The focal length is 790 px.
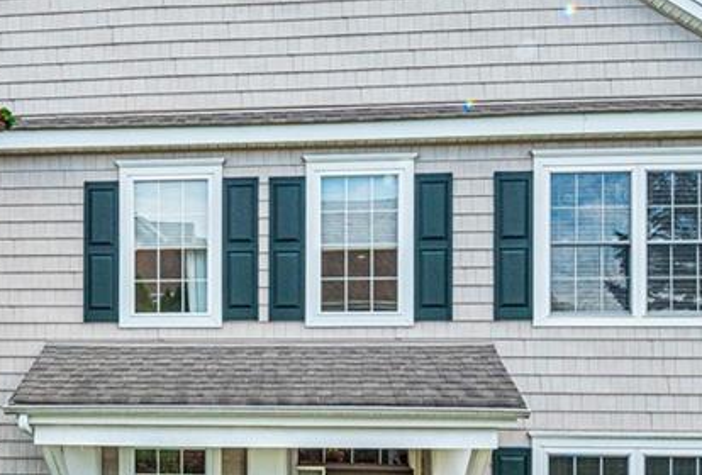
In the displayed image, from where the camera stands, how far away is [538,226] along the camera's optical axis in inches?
349

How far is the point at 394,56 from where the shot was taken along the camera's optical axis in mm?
8974

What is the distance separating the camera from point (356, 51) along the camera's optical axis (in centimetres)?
895

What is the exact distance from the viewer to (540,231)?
29.1 ft

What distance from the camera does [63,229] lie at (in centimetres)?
838

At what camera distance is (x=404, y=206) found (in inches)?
345

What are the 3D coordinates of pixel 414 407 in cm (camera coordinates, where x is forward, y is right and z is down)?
(749, 54, 159)

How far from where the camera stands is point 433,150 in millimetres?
8838

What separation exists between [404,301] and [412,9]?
3187mm

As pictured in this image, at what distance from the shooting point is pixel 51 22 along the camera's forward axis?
8.61 metres

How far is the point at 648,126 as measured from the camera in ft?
29.1

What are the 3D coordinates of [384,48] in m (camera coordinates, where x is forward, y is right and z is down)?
(8.97, 0.29, -2.05)

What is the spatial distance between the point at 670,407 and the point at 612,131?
2.88 meters

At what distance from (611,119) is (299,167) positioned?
320 centimetres

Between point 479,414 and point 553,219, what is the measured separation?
2.49 metres

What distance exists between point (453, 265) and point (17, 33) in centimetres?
550

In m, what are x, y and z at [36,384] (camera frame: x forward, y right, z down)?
(7.52, -3.20, 1.50)

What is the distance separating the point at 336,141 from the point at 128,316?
116 inches
